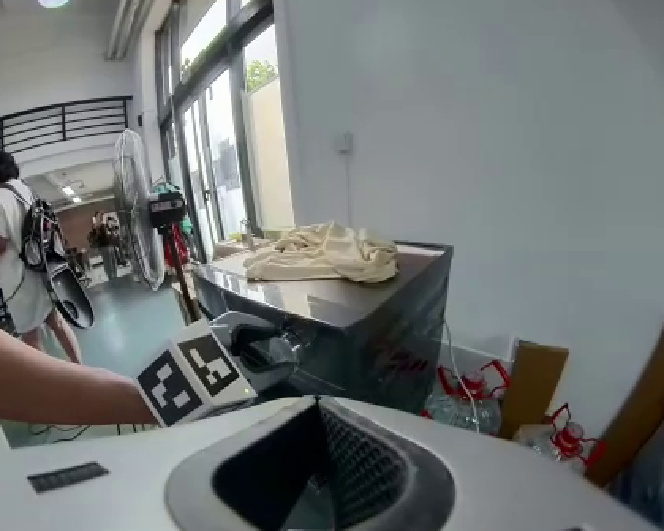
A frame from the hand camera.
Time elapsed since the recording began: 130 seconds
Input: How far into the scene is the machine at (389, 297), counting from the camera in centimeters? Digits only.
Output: 36.4
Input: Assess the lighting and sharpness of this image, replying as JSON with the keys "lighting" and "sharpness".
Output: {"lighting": "bright daylight from the windows, with some overexposed panes", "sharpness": "somewhat soft, with little fine detail"}
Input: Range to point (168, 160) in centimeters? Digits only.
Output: 329.6
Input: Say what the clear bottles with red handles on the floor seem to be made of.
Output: They seem to be made of plastic.
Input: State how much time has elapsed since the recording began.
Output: 130 seconds
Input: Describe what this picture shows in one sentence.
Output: A person's arm reaches in with a gripper bearing black-and-white markers beside a dark grey machine with a cream cloth on top, in a bright room with tall windows, a standing fan and another person wearing a backpack.
